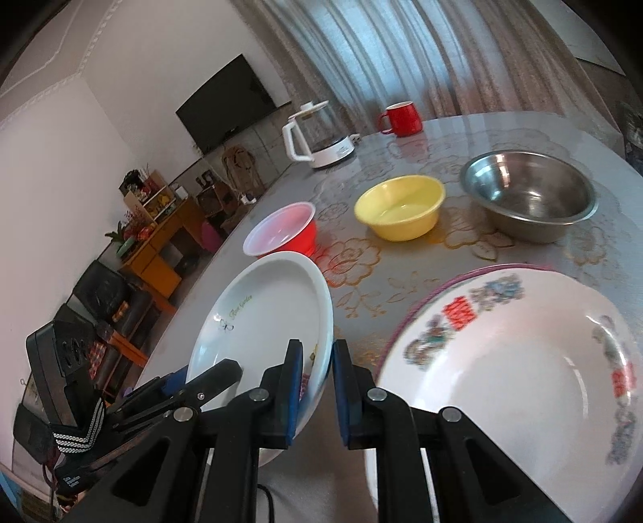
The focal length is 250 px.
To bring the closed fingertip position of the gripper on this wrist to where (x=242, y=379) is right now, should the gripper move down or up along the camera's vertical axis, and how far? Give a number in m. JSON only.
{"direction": "down", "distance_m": 0.035}

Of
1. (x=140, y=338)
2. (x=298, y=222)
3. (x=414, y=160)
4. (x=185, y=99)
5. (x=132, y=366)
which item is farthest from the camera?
(x=140, y=338)

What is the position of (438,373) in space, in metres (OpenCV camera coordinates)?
(0.084, 0.063, 0.146)

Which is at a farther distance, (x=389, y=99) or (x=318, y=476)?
(x=389, y=99)

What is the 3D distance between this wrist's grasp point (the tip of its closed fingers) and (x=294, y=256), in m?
0.064

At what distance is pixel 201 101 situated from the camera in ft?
5.576

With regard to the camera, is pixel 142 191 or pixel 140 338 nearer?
pixel 140 338

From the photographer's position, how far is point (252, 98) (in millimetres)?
1614

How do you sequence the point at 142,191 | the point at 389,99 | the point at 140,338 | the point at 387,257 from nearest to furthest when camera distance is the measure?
the point at 387,257
the point at 389,99
the point at 140,338
the point at 142,191

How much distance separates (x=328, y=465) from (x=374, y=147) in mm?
665

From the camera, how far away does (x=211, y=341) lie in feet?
0.641

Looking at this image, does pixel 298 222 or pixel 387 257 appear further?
pixel 298 222

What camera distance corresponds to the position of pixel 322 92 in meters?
1.439

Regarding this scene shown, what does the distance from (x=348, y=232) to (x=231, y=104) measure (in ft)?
7.063

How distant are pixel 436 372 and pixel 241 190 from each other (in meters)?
2.542

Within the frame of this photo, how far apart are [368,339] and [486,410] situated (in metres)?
0.122

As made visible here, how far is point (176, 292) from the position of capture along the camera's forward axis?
2.629 meters

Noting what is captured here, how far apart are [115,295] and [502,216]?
3028 mm

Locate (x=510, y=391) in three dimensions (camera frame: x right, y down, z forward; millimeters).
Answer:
(137, 78, 120)

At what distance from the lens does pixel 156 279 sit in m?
2.354

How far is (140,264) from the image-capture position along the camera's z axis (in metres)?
2.171

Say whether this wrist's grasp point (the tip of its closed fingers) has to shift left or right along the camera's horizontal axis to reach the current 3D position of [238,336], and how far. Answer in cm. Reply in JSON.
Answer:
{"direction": "left", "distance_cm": 6.3}

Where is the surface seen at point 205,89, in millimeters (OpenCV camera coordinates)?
(-1006, -1761, 1592)

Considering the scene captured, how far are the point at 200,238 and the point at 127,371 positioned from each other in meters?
1.810

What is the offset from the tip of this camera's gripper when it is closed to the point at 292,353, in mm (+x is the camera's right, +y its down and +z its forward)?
(-11, -5, -23)

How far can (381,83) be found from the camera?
4.067 ft

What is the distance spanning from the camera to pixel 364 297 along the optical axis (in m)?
0.252
